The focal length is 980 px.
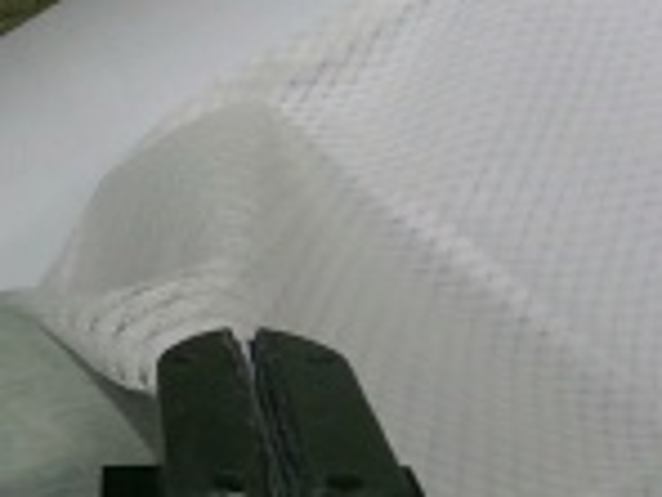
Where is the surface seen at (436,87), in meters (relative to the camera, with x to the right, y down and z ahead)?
(0.034, -0.055, 0.359)

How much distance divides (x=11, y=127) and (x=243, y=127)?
8.8cm

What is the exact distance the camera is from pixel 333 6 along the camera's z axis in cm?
38.5

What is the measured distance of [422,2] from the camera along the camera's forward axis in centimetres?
38.3

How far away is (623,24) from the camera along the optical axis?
1.228 feet

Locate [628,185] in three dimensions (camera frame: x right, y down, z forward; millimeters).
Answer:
(92, -19, 332)

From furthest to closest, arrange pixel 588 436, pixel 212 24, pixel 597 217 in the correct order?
pixel 212 24, pixel 597 217, pixel 588 436

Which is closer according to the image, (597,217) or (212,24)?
(597,217)

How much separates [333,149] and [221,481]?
0.878 feet

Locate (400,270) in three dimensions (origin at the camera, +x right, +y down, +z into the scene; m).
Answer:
(0.020, 0.008, 0.313)

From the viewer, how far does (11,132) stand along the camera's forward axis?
0.351m

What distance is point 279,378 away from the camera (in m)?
0.104

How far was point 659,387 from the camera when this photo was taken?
0.289 metres

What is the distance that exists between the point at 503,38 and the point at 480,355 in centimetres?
13.1

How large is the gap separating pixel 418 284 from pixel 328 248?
0.100ft

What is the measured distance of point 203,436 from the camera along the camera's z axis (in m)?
0.087

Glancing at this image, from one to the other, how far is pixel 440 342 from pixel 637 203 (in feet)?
0.263

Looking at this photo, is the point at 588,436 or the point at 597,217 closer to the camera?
the point at 588,436

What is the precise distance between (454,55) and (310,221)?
0.289ft

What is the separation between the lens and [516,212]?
326 mm

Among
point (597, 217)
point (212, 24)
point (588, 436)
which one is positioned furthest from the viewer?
point (212, 24)

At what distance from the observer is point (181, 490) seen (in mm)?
77
